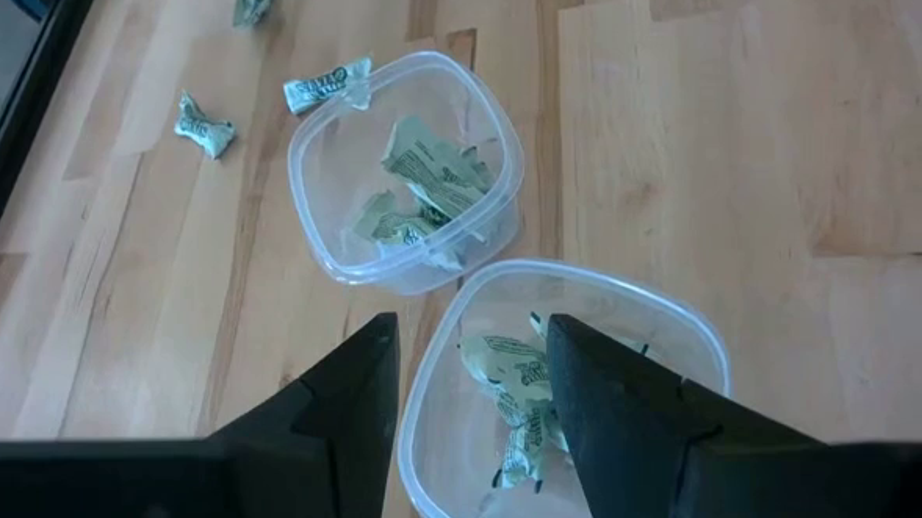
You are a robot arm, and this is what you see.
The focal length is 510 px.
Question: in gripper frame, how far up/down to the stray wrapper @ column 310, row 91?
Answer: 4.1 cm up

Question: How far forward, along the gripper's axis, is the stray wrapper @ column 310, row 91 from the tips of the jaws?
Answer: 20.4 cm

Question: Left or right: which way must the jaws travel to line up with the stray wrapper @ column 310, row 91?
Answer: left

